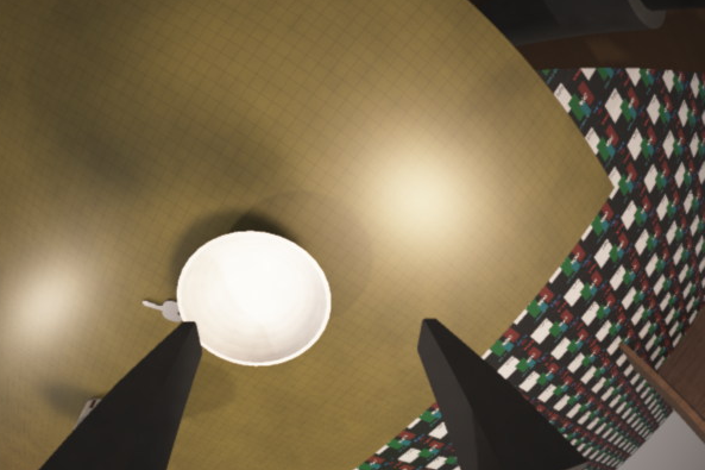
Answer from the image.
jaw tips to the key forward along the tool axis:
130 mm.
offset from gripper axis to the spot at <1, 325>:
Left 360 mm, then down 93 mm.
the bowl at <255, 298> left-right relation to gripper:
Left.
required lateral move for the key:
Left.
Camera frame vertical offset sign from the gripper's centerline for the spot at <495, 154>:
Up.
